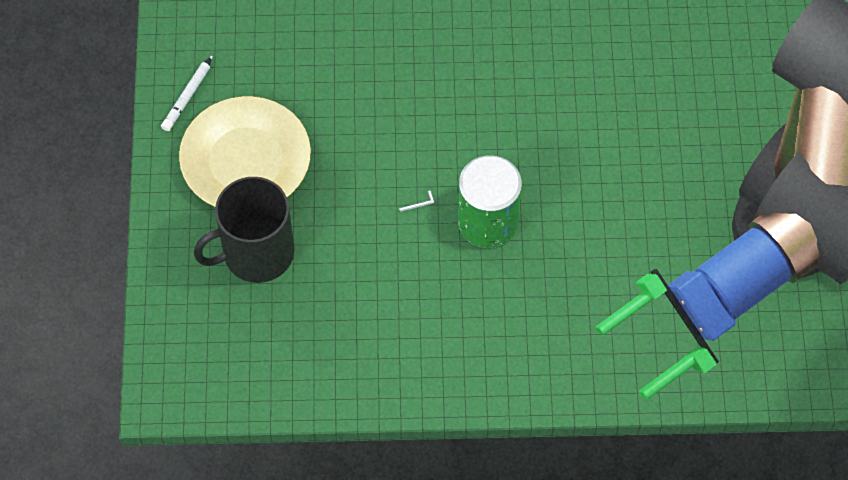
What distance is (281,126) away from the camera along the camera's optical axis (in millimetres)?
2557

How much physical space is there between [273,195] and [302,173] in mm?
94

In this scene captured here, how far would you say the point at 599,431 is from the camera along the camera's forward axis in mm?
2405

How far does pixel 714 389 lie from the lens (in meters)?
2.414

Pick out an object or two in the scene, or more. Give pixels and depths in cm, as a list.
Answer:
- plate [243, 146]: 255.3 cm
- can [489, 201]: 240.0 cm

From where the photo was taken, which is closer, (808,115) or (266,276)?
(808,115)

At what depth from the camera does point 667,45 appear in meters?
2.623

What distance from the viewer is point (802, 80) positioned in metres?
2.104

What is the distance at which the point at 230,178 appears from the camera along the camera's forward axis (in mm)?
2533

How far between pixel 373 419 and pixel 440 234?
0.256 m

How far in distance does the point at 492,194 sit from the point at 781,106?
0.430 metres

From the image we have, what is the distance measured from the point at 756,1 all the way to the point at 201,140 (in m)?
0.743

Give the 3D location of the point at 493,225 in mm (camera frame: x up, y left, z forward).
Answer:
(17, -83, 2435)

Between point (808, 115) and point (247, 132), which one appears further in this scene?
point (247, 132)

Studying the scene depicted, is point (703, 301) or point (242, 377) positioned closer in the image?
point (703, 301)

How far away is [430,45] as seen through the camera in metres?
2.623

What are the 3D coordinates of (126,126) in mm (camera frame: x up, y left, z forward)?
(194, 509, 3481)

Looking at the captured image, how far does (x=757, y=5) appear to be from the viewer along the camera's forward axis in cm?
265.0
